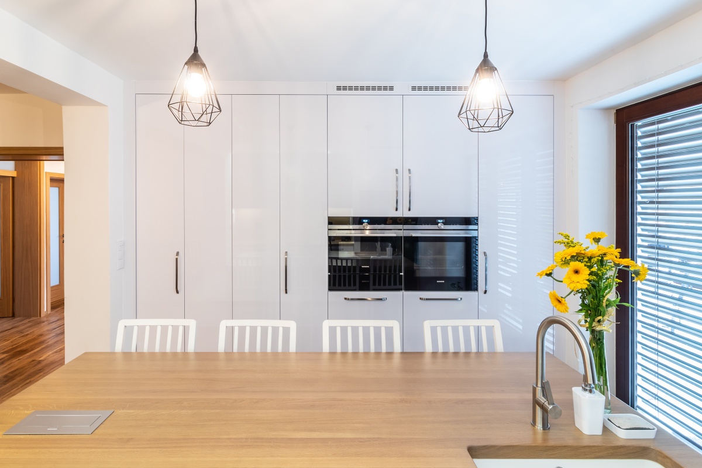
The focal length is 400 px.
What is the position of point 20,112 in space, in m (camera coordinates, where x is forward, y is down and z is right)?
(3.46, -1.04, -2.83)

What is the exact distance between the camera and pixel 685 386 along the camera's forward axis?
2.21 metres

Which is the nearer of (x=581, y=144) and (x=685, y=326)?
(x=685, y=326)

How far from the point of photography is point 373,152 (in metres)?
2.99

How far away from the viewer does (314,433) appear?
117 cm

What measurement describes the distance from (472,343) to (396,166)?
1345 mm

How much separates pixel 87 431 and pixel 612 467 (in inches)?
58.9

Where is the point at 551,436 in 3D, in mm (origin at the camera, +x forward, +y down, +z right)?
(1172, 588, 583)

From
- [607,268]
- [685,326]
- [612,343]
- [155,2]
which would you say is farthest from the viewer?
[612,343]

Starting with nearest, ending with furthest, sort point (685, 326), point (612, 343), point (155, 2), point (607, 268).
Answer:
1. point (607, 268)
2. point (155, 2)
3. point (685, 326)
4. point (612, 343)

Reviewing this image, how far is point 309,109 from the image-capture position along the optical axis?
298 cm

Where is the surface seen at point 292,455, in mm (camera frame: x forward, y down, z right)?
(1069, 586, -156)

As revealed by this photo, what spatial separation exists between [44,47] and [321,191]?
1.79 meters

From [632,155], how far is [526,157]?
2.13ft

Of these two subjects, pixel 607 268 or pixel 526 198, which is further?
pixel 526 198

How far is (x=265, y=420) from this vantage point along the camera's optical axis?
124 centimetres

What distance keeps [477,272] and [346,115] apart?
1.52 m

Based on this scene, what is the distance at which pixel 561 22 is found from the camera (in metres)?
2.05

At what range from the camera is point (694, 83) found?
2154 mm

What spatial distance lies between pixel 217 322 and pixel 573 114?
118 inches

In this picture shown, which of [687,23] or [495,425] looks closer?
[495,425]

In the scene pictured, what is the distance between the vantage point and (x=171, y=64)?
263 cm

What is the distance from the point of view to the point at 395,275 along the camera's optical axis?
303 cm
